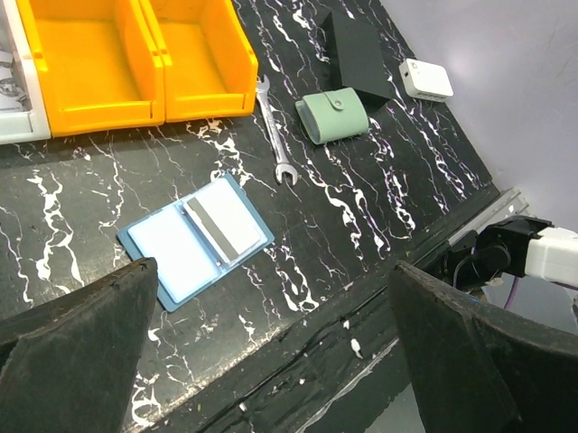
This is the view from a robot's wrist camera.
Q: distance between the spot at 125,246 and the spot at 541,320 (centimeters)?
70.1 centimeters.
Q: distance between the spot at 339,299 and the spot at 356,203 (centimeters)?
15.1 centimeters.
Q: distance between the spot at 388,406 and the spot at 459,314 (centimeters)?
47.0 centimeters.
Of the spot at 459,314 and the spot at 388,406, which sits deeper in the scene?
The spot at 388,406.
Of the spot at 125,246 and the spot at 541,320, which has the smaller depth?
The spot at 125,246.
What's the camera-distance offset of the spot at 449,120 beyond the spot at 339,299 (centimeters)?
25.5 centimeters.
